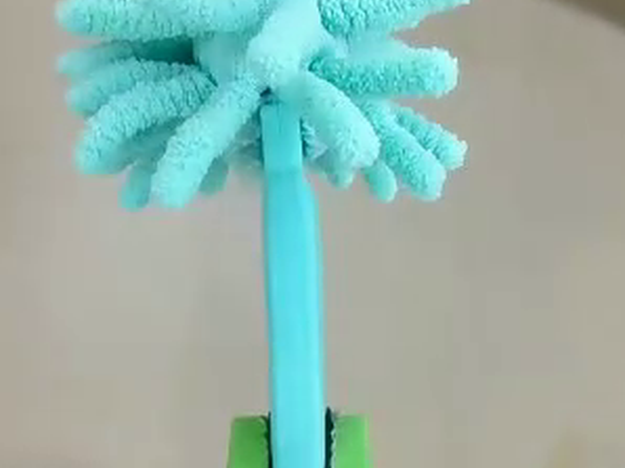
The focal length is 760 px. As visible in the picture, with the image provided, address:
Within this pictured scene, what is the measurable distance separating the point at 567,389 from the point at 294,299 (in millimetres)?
528

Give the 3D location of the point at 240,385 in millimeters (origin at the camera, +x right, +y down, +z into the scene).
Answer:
(-45, 94, 467)

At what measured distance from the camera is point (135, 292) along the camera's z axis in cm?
43.8

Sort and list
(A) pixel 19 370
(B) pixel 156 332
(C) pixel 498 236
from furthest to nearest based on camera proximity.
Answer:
(C) pixel 498 236 > (B) pixel 156 332 > (A) pixel 19 370

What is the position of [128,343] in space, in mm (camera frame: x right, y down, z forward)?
(-107, 64, 435)

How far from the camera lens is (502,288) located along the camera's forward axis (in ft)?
1.852

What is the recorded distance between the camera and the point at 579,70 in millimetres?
609

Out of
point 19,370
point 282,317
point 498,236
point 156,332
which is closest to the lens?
point 282,317

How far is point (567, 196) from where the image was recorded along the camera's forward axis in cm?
59.8

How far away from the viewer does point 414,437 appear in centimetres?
52.8

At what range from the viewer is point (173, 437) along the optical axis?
44.7 centimetres

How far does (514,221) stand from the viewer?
57.0cm

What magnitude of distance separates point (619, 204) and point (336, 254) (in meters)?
0.287

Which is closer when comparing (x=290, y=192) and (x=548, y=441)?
(x=290, y=192)

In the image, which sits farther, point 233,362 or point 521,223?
point 521,223

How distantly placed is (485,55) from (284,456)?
0.486 metres

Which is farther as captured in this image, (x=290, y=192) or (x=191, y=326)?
(x=191, y=326)

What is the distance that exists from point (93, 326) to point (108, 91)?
312 mm

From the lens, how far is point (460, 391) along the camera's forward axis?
546mm

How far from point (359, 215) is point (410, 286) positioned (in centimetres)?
6.4

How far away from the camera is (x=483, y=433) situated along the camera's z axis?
1.828 feet

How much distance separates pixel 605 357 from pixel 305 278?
56.0 centimetres

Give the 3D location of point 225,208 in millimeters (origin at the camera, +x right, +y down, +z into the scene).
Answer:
(-53, -16, 463)
